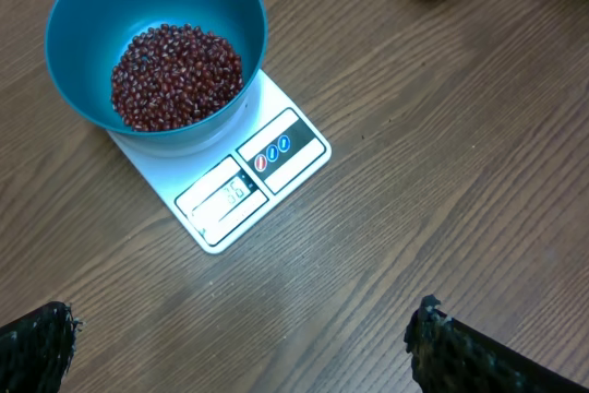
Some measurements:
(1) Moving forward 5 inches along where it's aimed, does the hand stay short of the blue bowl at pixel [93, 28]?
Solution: Yep.
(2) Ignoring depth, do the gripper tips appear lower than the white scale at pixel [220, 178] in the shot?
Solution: Yep.
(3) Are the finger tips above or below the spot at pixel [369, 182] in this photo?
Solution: Below.
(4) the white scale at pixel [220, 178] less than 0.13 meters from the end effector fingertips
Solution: Nope.
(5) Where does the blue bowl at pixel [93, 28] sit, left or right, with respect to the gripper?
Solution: Left.
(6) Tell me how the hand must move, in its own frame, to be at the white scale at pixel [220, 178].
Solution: 0.9 inches left, then 2.2 inches down, then 9.0 inches forward.
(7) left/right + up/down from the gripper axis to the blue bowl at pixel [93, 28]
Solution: 5.2 inches left, then 2.7 inches up.
